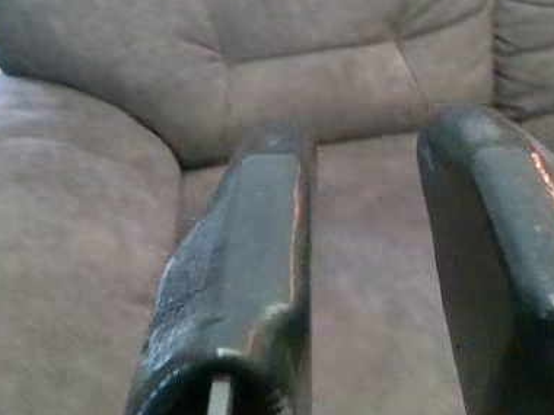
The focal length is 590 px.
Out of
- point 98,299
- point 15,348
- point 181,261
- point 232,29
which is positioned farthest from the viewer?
point 232,29

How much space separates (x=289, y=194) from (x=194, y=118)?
2.189 feet

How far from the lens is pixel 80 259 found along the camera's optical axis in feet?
1.601

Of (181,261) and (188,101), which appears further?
(188,101)

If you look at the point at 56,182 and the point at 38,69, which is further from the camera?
the point at 38,69

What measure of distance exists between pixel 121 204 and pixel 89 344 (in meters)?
0.179

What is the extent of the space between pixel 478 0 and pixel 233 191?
2.559 ft

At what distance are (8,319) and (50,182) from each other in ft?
0.558

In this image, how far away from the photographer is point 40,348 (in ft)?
1.336

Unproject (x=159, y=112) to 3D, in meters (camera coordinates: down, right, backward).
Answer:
(-0.118, -0.142, -0.710)

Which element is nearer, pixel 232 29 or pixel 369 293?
pixel 369 293

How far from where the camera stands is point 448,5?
0.737m

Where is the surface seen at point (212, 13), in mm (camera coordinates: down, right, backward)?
(-233, -77, -686)

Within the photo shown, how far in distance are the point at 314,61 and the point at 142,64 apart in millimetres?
209

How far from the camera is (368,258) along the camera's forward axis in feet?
1.825

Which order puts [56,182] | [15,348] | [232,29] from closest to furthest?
[15,348] < [56,182] < [232,29]

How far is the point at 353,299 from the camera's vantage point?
20.51 inches

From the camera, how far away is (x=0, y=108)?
0.656 metres

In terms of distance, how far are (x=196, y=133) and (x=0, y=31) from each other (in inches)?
10.17

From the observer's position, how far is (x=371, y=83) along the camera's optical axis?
736 mm

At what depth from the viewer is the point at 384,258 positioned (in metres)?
0.554

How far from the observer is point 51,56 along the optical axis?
0.684 meters

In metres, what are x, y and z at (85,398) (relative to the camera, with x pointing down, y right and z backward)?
(0.125, -0.127, -0.402)
